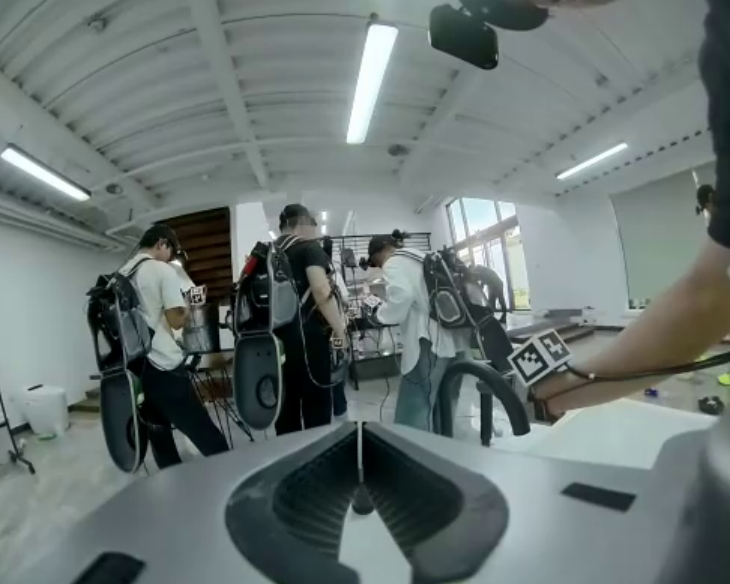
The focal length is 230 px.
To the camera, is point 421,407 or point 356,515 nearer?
point 356,515

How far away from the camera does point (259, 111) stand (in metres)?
1.753

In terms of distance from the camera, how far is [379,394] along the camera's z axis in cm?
239.8

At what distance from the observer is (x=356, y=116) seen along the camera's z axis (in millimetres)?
1680

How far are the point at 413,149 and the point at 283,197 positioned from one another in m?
1.830

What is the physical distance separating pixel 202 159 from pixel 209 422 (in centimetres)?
280.7

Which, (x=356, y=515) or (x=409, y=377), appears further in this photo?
(x=409, y=377)

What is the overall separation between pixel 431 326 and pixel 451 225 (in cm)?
640.1

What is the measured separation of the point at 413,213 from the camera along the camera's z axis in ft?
22.807

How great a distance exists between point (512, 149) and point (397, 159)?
162.5 cm

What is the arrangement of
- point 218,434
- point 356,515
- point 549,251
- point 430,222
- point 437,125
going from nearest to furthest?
1. point 356,515
2. point 218,434
3. point 437,125
4. point 549,251
5. point 430,222

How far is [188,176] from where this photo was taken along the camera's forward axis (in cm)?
235.7

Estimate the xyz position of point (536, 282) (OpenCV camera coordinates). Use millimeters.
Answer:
(4218, -285, 4872)

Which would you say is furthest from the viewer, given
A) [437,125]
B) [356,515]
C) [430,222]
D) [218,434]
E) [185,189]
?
[430,222]

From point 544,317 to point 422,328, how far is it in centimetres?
520.3

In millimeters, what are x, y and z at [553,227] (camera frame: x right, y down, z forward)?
(4216, -1519, 4244)

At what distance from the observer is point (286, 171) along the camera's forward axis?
9.333ft

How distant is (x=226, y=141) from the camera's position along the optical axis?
2013mm

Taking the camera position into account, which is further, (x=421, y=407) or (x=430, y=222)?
(x=430, y=222)

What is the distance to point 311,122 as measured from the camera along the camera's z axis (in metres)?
2.049

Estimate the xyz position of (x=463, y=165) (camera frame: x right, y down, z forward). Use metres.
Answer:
(1.481, -1.922, 3.101)

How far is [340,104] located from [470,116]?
1.399 m

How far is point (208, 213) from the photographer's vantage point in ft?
10.369
